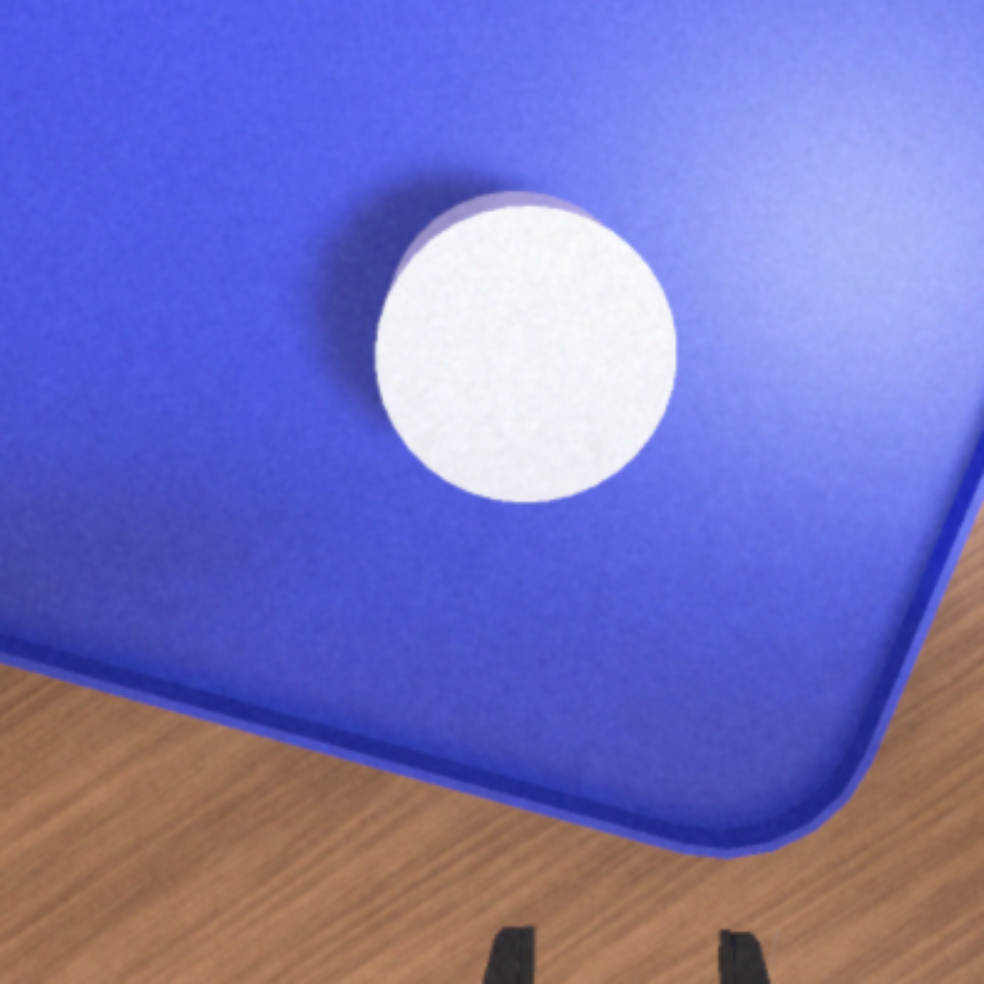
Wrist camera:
<question>What's the fingertip-to-target distance if the target is the cylinder in centimetres? Leave out the unit.</question>
<answer>11.0</answer>
<question>How much should the hand move in the plane normal to the approach direction to point right at the tray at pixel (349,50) in centimetres? Leave out the unit. Positive means right and down.</question>
<answer>[-5.1, -7.2]</answer>
<question>Alignment to the spot at pixel (518,324), two components please: lateral and vertical. (Unit: centimetres) Leave out the unit. Positive means right and down.</question>
<answer>[-1.8, -3.2]</answer>
<question>How far to the side of the end effector does the spot at pixel (90,933) lie in centimetres? Leave out the unit. Count right as positive.</question>
<answer>-10.9</answer>
<question>How much farther forward along the gripper's pointing direction is the tray than the fingertips in centimetres? Leave out the unit.</question>
<answer>14.3</answer>
